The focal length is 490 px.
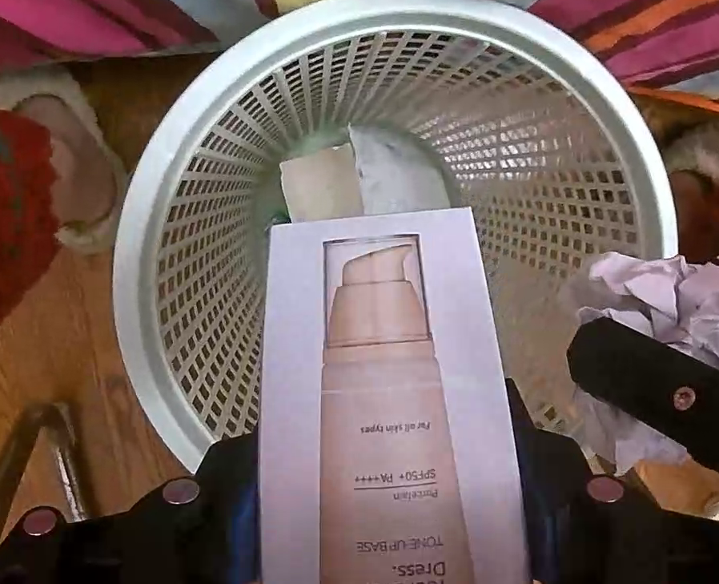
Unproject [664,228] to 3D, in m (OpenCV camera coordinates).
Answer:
(0.138, -0.028, 0.191)

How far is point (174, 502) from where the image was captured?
75 millimetres

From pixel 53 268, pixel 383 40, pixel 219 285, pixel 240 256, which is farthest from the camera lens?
pixel 53 268

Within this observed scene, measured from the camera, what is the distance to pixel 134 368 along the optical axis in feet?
0.576

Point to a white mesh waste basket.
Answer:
(153,274)

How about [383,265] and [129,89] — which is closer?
[383,265]

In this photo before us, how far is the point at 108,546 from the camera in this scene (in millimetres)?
68

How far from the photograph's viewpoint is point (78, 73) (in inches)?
12.54

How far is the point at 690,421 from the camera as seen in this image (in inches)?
2.83

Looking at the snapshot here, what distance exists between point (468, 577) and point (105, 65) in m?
0.411

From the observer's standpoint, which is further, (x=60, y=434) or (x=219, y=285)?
(x=60, y=434)

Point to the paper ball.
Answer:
(697,314)

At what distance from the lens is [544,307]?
0.945 ft

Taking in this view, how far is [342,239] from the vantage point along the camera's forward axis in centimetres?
10.2

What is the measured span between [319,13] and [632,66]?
0.169 metres

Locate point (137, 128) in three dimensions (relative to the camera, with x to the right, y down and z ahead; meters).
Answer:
(-0.179, -0.128, 0.350)

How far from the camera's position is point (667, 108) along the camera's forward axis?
0.391 m

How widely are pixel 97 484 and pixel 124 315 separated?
1.228ft

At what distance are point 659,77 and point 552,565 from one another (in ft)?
0.852
